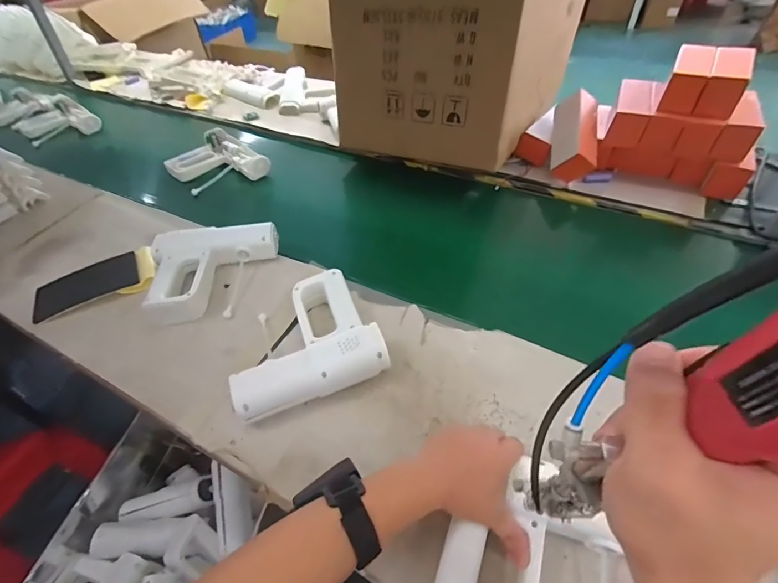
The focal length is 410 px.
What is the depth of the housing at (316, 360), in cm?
59.5
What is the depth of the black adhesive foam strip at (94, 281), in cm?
74.3
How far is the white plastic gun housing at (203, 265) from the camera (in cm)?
69.5
